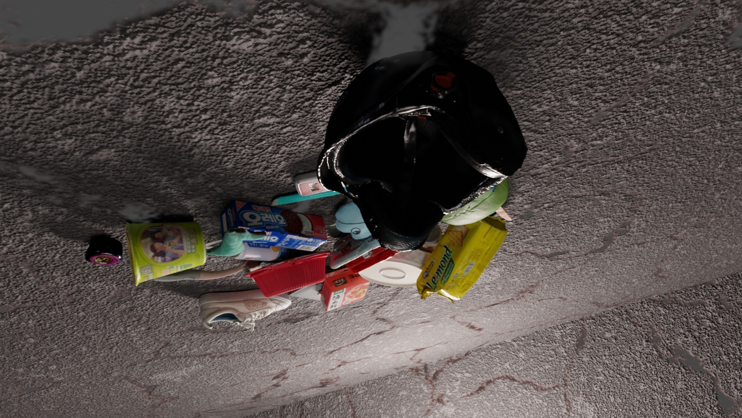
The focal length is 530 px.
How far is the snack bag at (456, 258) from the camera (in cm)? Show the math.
Edges: (421, 298), (503, 220)
Actual size ≈ 25.9 cm
Apparent size = √((503 - 421)² + (298 - 220)²) = 113 px
Depth = focal length · actual size / apparent size = 530 · 25.9 / 113 = 121.5 cm
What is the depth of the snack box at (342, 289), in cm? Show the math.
Edges: (321, 299), (369, 282)
Actual size ≈ 13.1 cm
Apparent size = √((369 - 321)² + (299 - 282)²) = 51 px
Depth = focal length · actual size / apparent size = 530 · 13.1 / 51 = 136.1 cm
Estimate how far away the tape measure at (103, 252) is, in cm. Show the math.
Edges: (85, 252), (122, 252)
Actual size ≈ 6.8 cm
Apparent size = 122 - 85 = 37 px
Depth = focal length · actual size / apparent size = 530 · 6.8 / 37 = 97.4 cm
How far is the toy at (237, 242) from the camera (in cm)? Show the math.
Edges: (206, 253), (265, 234)
Actual size ≈ 10.9 cm
Apparent size = √((265 - 206)² + (253 - 234)²) = 62 px
Depth = focal length · actual size / apparent size = 530 · 10.9 / 62 = 93.2 cm
